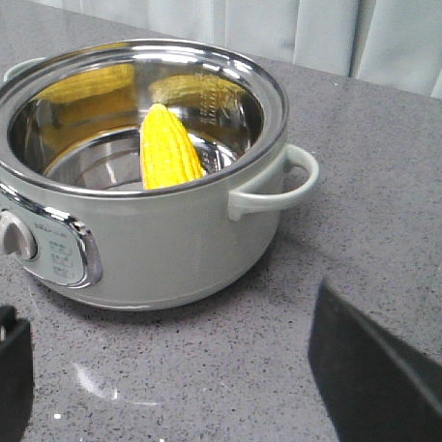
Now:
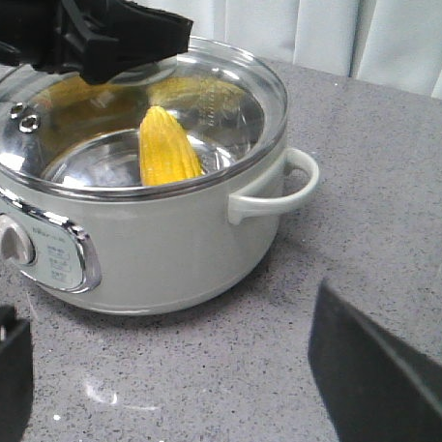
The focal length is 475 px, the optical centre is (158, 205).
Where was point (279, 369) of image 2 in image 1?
[280, 368]
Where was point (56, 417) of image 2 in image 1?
[57, 415]
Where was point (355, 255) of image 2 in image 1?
[355, 255]
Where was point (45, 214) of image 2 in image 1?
[47, 209]
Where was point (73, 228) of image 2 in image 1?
[75, 224]
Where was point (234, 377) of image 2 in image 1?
[234, 376]
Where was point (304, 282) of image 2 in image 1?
[304, 282]
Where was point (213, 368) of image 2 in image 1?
[213, 367]
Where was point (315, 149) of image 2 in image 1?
[315, 149]
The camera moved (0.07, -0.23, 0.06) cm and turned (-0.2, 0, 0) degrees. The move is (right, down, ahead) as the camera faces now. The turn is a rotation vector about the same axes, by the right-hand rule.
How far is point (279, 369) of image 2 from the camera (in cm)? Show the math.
Same point in image 1: (280, 368)
Lens distortion: small
Corrected for the turn = (280, 368) rotated by (0.2, 0, 0) degrees = (280, 366)
Disparity in y = 366 - 369 = -3 px, too small to triangulate
Depth ≈ 34.4 cm
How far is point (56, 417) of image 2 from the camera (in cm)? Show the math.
Same point in image 1: (57, 415)
Lens distortion: small
Corrected for the turn = (57, 415) rotated by (0.2, 0, 0) degrees = (57, 413)
Disparity in y = 413 - 417 = -4 px, too small to triangulate
Depth ≈ 32.5 cm
